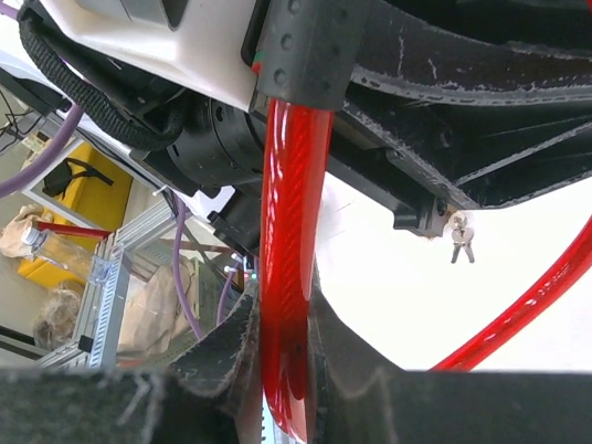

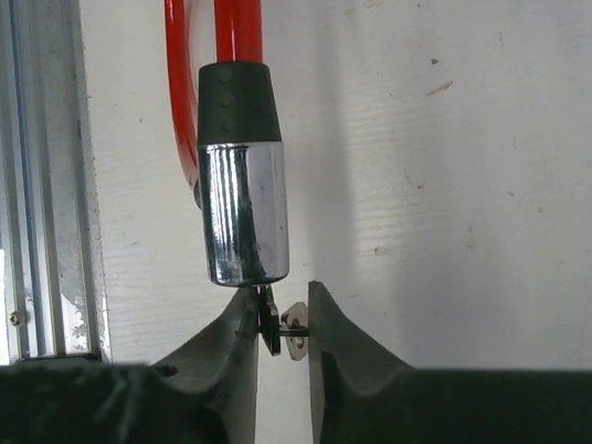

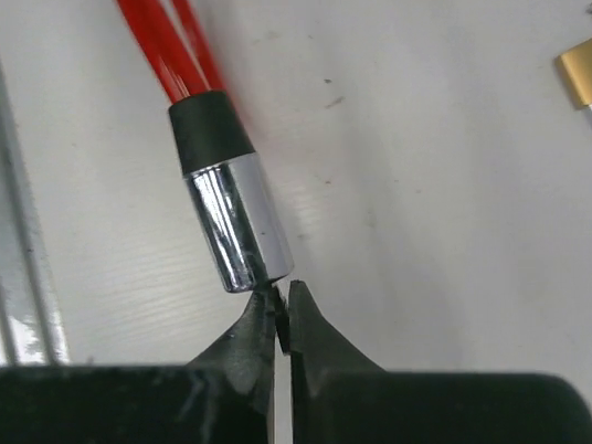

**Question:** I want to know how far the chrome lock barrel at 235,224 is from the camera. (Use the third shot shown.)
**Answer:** Somewhere near 5.0 inches.

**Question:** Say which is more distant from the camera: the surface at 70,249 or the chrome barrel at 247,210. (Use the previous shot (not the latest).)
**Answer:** Farther: the surface at 70,249

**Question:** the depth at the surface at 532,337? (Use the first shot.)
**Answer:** That's 14.7 inches.

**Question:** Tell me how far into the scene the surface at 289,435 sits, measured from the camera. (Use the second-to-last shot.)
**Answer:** About 9.9 inches from the camera.

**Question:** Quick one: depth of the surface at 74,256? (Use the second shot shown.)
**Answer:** 11.9 inches from the camera.

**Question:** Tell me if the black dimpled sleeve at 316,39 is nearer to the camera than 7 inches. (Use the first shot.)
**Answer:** yes

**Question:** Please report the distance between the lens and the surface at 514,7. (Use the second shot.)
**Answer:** 9.5 inches or so.

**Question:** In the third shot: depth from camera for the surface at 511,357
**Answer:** The camera is 11.4 inches from the surface at 511,357.

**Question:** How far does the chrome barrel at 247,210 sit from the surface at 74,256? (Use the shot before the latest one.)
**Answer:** It's about 9.3 inches.

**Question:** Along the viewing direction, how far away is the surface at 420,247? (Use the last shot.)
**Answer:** 11.8 inches or so.

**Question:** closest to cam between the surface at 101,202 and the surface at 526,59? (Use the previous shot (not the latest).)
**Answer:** Going with the surface at 526,59.

